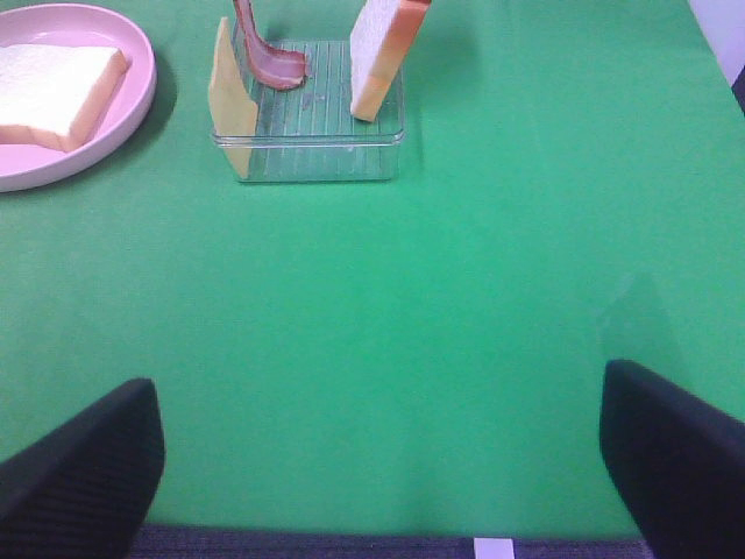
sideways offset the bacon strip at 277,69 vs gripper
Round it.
From here, 7 cm left.

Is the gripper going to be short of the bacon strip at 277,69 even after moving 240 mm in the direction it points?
yes

